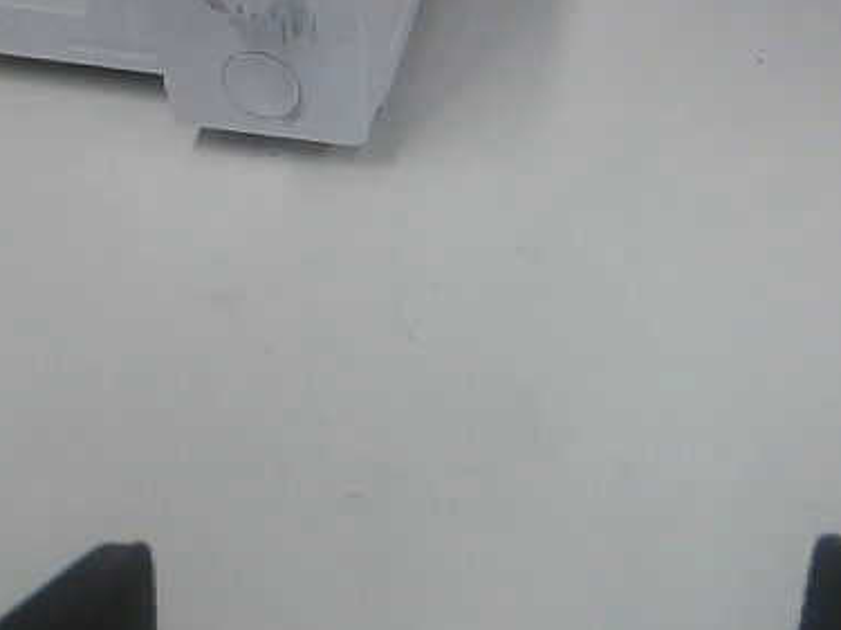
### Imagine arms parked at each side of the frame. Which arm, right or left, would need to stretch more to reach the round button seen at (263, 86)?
Right

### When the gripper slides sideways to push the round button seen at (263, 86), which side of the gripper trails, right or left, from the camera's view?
Right

